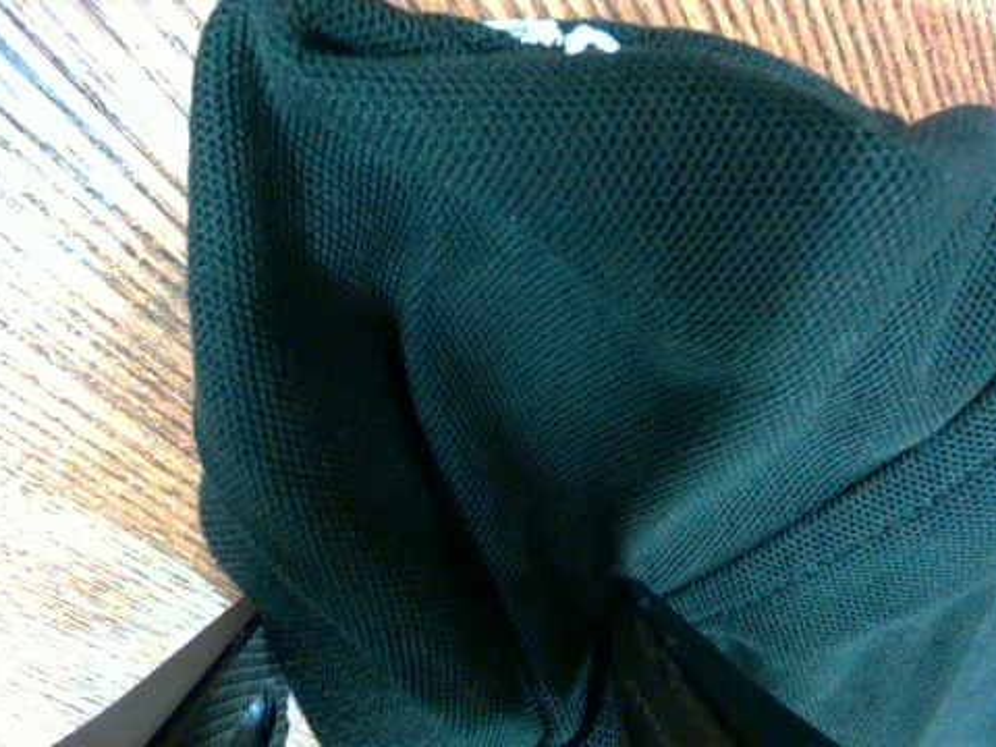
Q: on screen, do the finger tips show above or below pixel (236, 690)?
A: above
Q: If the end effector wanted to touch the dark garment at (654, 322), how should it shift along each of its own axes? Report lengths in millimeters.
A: right 23, up 44 and back 0
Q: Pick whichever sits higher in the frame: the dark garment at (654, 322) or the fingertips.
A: the dark garment at (654, 322)
